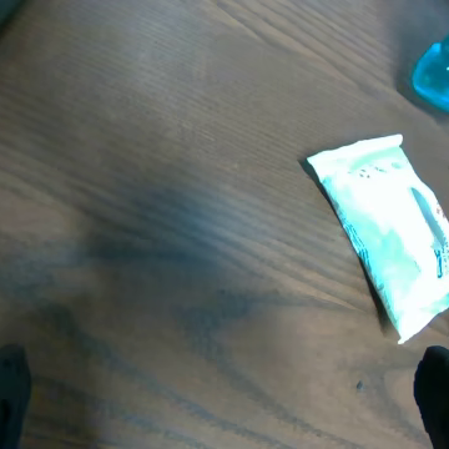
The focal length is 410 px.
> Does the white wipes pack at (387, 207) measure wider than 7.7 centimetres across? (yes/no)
No
